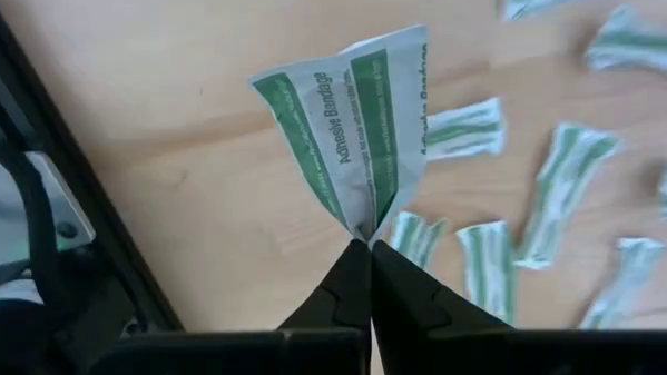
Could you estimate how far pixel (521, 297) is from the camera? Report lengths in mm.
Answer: 232 mm or so.
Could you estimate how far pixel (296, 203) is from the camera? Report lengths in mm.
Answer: 198 mm or so.
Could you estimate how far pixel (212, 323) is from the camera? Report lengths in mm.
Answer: 235 mm or so.
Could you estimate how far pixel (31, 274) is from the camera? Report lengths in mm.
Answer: 158 mm or so.
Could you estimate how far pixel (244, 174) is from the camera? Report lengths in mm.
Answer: 190 mm or so.
